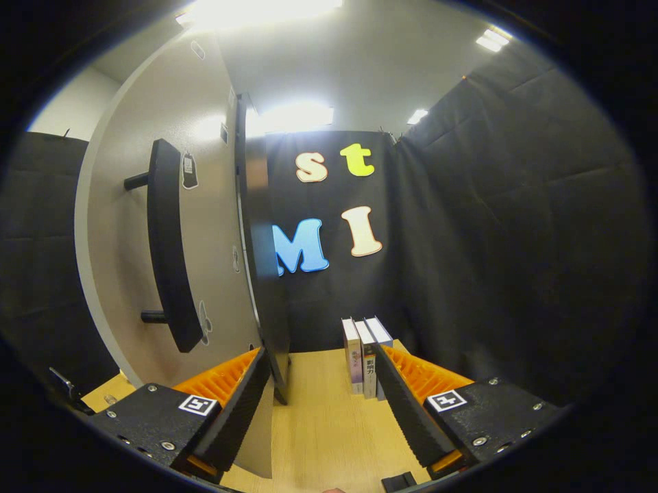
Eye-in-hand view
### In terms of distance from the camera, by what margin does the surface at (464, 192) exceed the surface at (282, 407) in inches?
The surface at (464, 192) sits 8.4 inches further back.

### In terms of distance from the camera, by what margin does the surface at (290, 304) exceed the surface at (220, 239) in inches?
The surface at (290, 304) sits 27.8 inches further back.

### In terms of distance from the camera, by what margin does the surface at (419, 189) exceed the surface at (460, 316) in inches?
The surface at (419, 189) sits 11.5 inches further back.

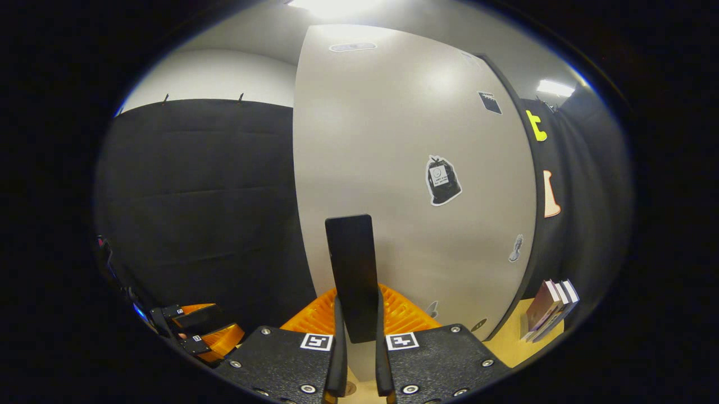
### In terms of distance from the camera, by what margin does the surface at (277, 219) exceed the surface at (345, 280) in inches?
The surface at (277, 219) sits 18.3 inches further back.

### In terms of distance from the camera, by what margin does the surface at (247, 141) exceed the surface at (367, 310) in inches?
The surface at (247, 141) sits 14.2 inches further back.

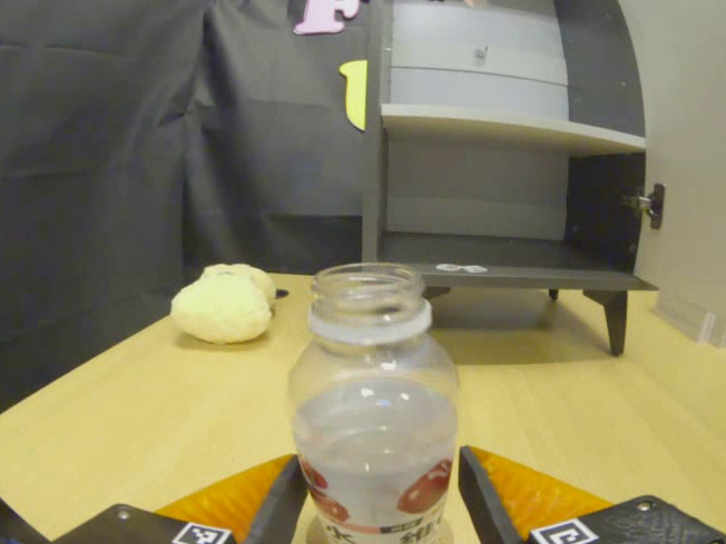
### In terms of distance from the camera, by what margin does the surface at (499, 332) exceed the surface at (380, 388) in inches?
The surface at (499, 332) sits 17.3 inches further back.

